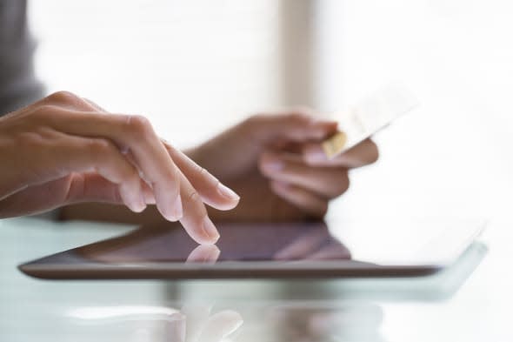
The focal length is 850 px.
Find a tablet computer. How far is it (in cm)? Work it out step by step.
Pixel: (266, 251)
Edge pixels: (19, 268), (482, 230)
Size in the image = √((482 - 19)² + (268 - 230)²) = 465 px
True size ≈ 25.0 cm
Distance from the camera = focal length × true size / size in the image = 850 × 25.0 / 465 = 45.7 cm
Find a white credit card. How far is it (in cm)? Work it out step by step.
Pixel: (369, 117)
Edge pixels: (323, 149), (408, 90)
Size in the image = √((408 - 323)² + (149 - 90)²) = 103 px
True size ≈ 7.5 cm
Distance from the camera = focal length × true size / size in the image = 850 × 7.5 / 103 = 61.9 cm
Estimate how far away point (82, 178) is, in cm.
53.0
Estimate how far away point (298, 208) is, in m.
0.774
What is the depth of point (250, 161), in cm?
77.2
